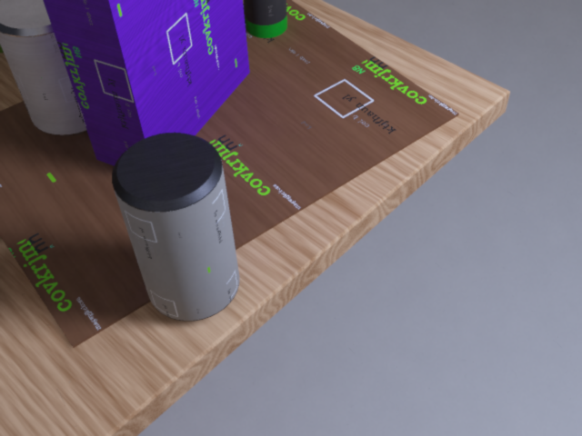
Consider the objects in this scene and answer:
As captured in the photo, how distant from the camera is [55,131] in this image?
0.612 metres

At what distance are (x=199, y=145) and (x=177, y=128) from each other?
0.164 meters

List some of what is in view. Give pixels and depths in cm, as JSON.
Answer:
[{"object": "can", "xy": [179, 223], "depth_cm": 40.8}]

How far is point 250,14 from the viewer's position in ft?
2.272

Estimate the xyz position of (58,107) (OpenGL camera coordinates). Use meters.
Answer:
(-0.196, 0.093, -0.592)

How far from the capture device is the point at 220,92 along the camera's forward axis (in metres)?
0.630

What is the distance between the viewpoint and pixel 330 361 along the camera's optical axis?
3.967 ft

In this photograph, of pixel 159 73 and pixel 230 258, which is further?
pixel 159 73

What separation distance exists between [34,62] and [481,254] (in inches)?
39.14

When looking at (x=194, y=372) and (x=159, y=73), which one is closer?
(x=194, y=372)

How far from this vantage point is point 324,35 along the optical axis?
2.319ft

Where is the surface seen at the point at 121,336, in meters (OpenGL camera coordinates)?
(-0.117, -0.082, -0.485)

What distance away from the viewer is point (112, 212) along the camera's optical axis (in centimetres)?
55.9

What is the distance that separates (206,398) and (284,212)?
704mm

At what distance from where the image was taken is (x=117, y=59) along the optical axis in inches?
19.33

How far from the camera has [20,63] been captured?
56.1 centimetres

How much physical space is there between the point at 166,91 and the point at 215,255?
0.555 ft

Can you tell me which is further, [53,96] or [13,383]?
[53,96]
